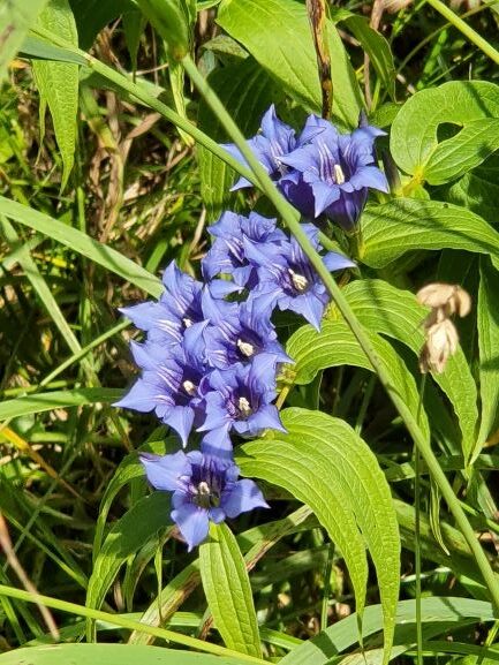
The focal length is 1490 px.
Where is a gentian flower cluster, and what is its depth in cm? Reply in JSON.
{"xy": [233, 335], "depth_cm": 58.2}
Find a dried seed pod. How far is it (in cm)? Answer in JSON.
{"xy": [438, 346], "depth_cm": 44.6}
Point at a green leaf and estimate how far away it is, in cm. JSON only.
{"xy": [408, 330], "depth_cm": 59.1}
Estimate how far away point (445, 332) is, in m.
0.448
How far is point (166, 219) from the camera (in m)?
0.810
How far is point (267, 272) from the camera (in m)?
0.593
